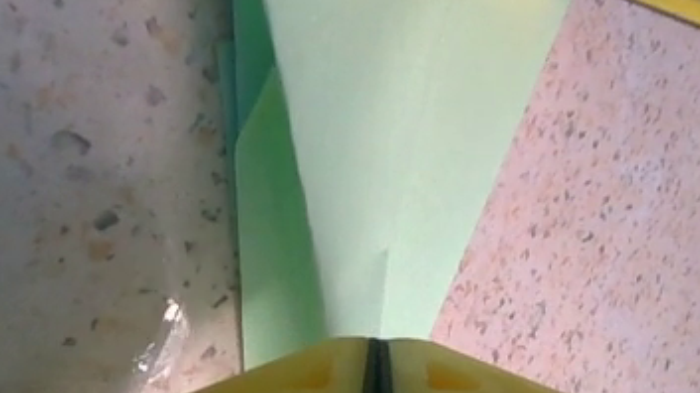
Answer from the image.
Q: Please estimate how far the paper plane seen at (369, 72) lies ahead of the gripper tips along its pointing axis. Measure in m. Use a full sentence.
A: Measured along the approach axis, the fingertips are short of the paper plane seen at (369, 72) by 0.038 metres.
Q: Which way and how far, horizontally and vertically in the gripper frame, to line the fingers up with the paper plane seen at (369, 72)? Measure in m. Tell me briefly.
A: The gripper should go 0.002 metres left and 0.022 metres up.
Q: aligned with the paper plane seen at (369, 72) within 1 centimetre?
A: No
